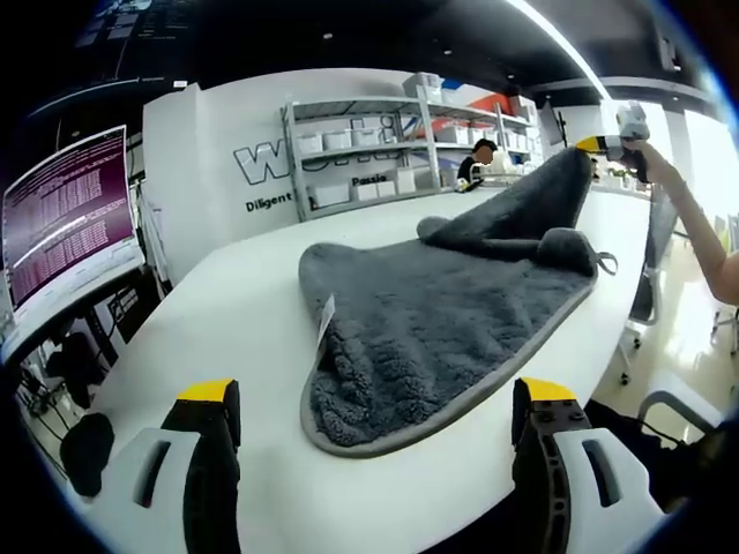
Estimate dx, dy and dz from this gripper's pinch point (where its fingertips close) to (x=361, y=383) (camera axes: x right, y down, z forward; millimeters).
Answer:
(-5, 12, 7)

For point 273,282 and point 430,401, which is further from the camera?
point 273,282

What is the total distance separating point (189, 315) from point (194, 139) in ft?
8.49

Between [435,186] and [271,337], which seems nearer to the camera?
[271,337]

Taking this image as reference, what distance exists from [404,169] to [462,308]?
276.6 centimetres

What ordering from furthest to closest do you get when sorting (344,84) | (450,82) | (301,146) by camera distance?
(450,82), (344,84), (301,146)

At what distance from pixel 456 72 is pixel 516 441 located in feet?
14.27

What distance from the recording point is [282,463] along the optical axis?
10.1 centimetres

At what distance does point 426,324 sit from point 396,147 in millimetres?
2603

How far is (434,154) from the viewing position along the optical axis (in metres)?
2.42

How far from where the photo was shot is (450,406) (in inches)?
4.55

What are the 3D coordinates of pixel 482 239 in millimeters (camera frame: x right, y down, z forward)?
(160, -54, 339)

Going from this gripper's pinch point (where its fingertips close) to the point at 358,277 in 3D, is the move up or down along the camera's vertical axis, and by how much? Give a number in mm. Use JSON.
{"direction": "up", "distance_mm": 48}

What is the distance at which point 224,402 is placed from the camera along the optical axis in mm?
78

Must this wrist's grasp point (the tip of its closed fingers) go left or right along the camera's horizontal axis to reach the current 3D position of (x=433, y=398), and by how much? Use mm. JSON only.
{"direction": "right", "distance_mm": 35}

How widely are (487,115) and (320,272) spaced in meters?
3.92

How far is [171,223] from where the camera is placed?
5.932 ft

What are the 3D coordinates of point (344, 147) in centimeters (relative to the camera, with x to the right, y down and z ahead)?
(-30.7, -131.5, 225.3)

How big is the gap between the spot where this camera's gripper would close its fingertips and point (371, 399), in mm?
19

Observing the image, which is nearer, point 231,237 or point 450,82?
point 231,237

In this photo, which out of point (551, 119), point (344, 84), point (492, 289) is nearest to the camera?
point (492, 289)

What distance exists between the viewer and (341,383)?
0.449 ft

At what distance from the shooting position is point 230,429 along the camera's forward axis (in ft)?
0.24

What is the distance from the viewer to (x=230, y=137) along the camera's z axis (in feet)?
6.61

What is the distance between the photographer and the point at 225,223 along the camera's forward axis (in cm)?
221.1

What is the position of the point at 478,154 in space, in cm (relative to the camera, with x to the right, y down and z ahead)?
(99.0, -115.9, 198.0)

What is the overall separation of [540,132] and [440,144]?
318.2cm
